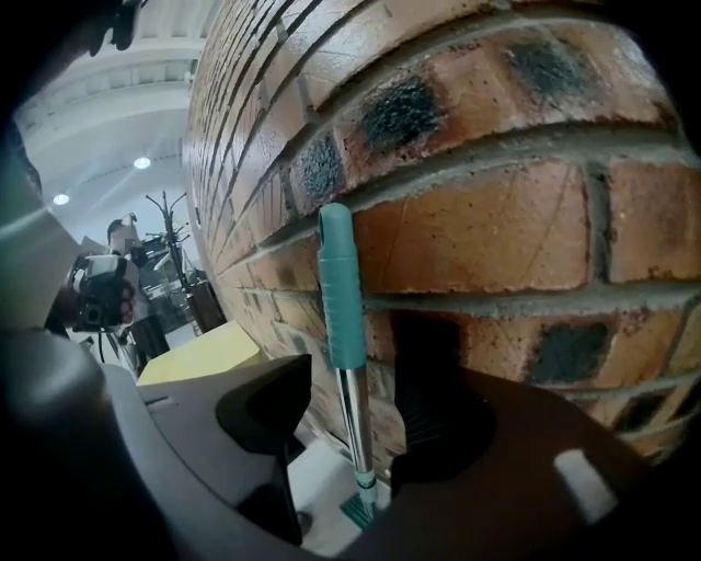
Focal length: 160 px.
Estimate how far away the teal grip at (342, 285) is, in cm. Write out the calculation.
True size ≈ 2.2 cm
Edge pixels: (321, 288), (358, 284)
Apparent size = √((358 − 321)² + (288 − 284)²) = 37 px
Distance from the camera = focal length × true size ÷ apparent size = 160 × 2.2 ÷ 37 = 9.5 cm
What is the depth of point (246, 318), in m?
0.500
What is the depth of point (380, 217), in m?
0.082
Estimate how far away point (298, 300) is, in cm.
17.9
